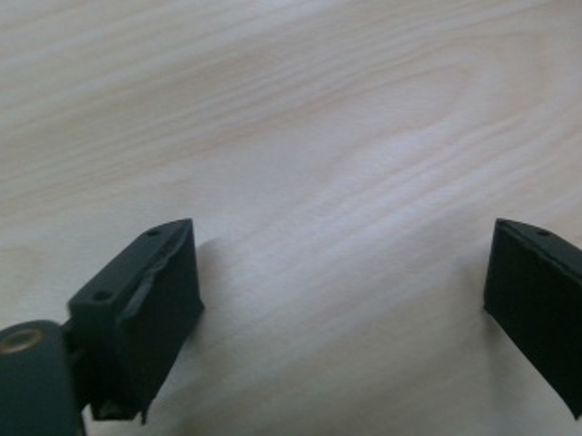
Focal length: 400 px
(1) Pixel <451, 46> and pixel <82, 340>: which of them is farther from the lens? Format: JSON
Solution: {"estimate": "pixel <451, 46>"}
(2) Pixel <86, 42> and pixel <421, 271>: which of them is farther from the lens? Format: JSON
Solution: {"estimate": "pixel <86, 42>"}
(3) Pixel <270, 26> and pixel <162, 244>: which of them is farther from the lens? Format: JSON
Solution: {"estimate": "pixel <270, 26>"}
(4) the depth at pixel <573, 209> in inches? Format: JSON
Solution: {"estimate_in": 4.4}
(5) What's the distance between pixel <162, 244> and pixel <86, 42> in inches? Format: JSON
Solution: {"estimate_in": 3.6}
